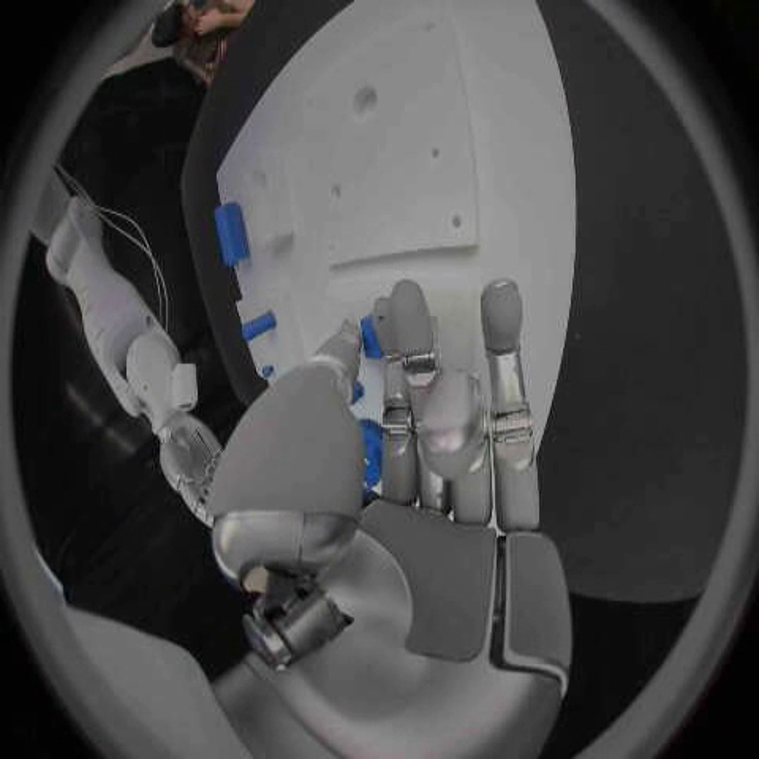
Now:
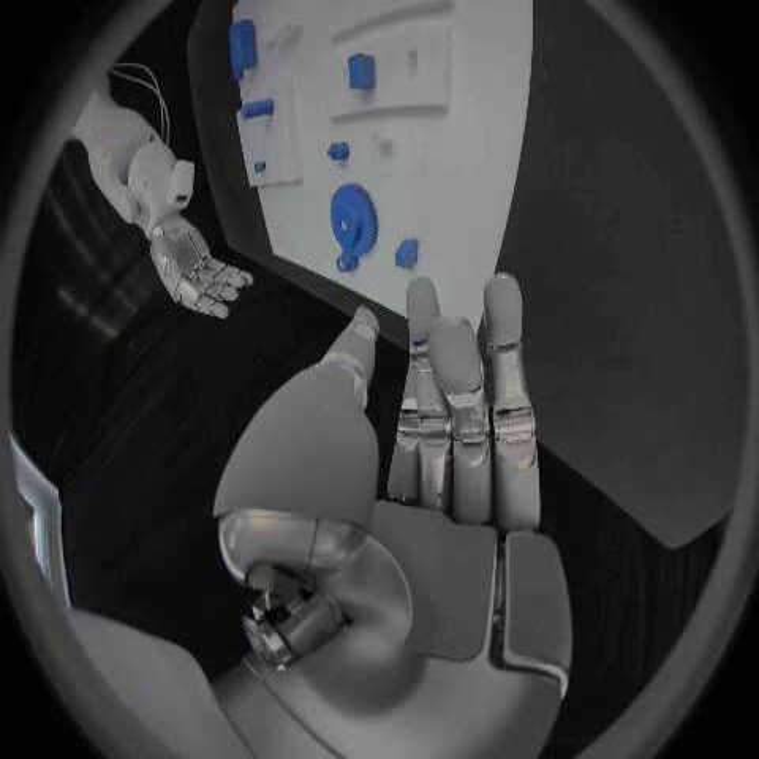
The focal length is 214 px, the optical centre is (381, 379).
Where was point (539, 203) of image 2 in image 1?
[563, 457]
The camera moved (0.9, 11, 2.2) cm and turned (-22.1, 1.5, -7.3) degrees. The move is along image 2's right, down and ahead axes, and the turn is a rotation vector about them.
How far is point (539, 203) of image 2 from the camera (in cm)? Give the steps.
In image 1: (563, 457)
Lens distortion: too large to triangulate
Depth by eye ≈ 10.3 cm
